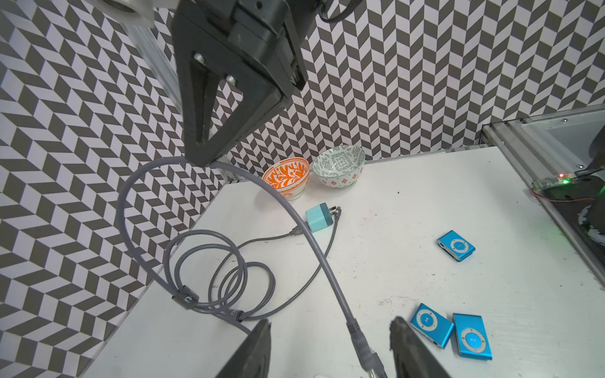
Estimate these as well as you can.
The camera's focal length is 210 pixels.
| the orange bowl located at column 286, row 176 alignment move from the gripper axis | left 83 millimeters / down 93 millimeters |
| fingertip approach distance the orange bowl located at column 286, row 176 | 429 millimeters |
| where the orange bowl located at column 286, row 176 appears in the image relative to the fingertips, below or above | above |
